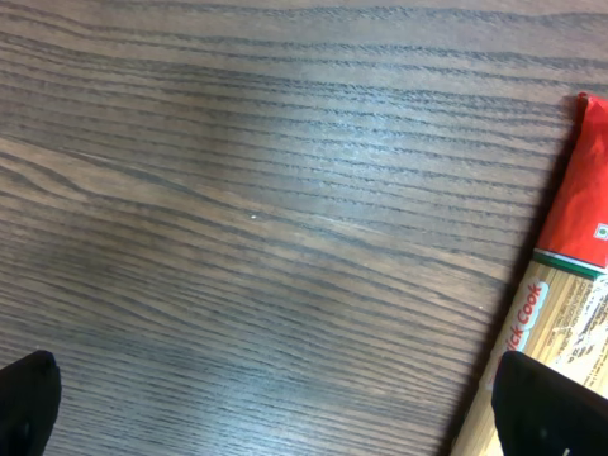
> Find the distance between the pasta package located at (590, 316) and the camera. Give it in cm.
The camera is 16.6 cm from the pasta package located at (590, 316).
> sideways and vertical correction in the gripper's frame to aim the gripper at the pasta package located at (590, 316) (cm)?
Aligning the claw with the pasta package located at (590, 316) in the end effector's frame takes 13.1 cm right and 3.3 cm down.
